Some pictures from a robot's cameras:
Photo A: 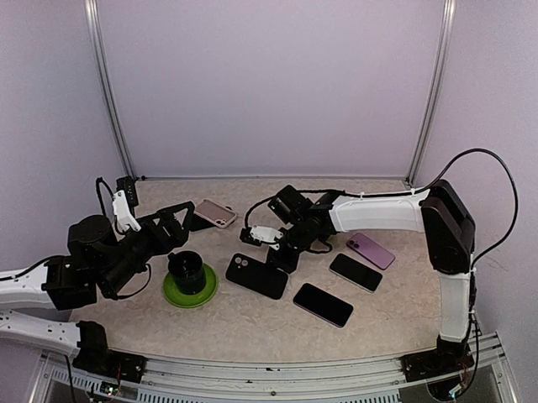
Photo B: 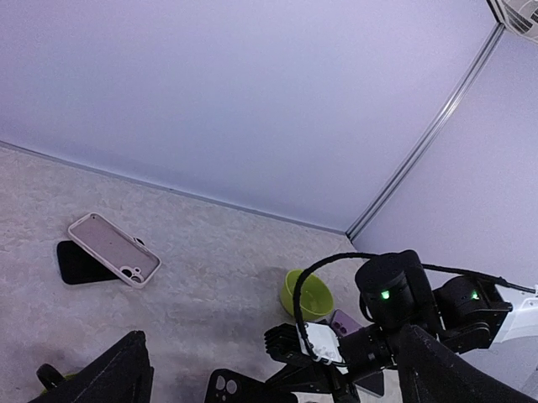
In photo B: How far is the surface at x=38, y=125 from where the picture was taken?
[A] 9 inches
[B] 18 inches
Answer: [B]
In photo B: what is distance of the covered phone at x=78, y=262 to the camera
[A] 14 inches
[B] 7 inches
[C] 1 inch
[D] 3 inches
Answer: [A]
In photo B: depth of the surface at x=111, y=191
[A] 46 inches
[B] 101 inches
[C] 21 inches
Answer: [C]
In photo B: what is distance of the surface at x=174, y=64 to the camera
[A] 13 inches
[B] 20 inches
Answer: [B]
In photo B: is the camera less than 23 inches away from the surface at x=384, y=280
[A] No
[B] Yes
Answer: [B]
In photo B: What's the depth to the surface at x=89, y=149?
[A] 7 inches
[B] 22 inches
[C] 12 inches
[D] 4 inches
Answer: [B]
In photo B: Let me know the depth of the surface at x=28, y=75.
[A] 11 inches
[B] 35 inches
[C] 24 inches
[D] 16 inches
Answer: [D]
